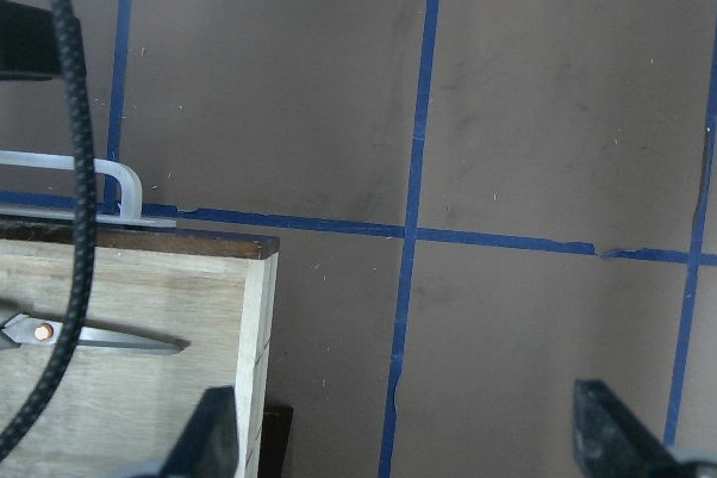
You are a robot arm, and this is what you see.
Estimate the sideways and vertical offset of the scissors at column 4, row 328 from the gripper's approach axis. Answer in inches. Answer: left by 8.7 inches / down by 1.5 inches
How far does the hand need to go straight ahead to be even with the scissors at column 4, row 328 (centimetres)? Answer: 15.5 centimetres
